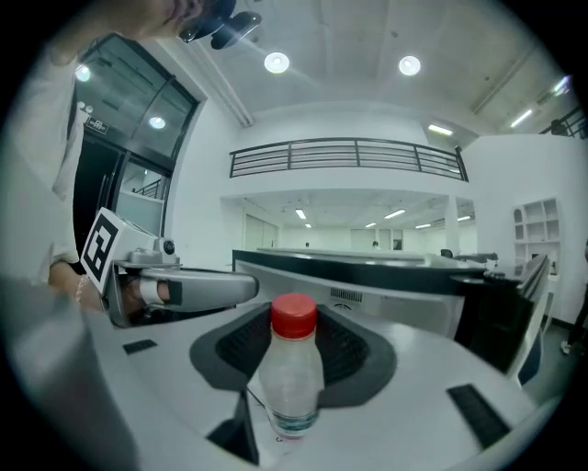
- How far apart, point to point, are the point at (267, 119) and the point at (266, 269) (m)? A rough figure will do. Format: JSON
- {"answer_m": 4.6}
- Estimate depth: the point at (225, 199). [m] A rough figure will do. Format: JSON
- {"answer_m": 3.1}
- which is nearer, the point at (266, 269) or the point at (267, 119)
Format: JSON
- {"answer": "point at (266, 269)"}
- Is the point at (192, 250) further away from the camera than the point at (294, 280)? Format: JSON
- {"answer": true}
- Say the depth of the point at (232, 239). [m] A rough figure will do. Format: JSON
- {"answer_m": 3.6}
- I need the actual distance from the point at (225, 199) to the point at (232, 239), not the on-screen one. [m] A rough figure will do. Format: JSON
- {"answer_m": 1.1}
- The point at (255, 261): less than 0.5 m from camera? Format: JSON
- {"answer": true}
